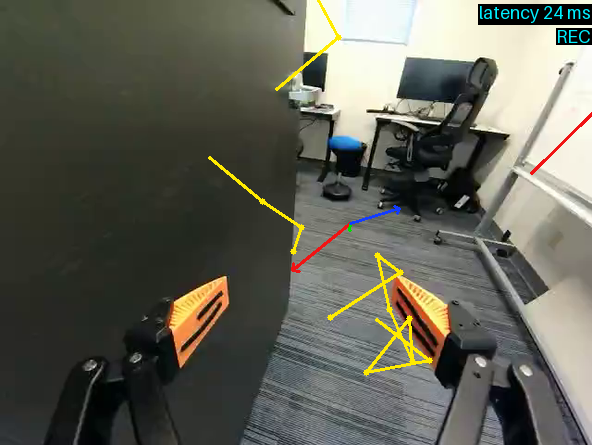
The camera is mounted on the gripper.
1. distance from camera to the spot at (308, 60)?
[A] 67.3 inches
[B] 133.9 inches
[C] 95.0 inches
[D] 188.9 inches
[C]
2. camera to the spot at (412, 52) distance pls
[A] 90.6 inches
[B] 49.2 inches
[A]
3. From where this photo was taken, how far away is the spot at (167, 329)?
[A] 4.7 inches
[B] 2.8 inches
[A]
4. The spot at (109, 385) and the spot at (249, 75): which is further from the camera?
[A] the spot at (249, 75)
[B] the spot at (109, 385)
[A]
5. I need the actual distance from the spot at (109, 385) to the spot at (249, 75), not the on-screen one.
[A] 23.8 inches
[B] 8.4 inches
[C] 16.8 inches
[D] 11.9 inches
[C]
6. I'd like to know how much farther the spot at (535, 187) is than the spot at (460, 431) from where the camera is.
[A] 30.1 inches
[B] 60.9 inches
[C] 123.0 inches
[B]
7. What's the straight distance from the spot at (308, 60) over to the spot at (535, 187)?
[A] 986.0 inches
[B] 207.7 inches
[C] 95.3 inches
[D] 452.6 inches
[C]
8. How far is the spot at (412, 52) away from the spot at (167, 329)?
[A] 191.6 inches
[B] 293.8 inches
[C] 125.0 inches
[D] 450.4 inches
[C]
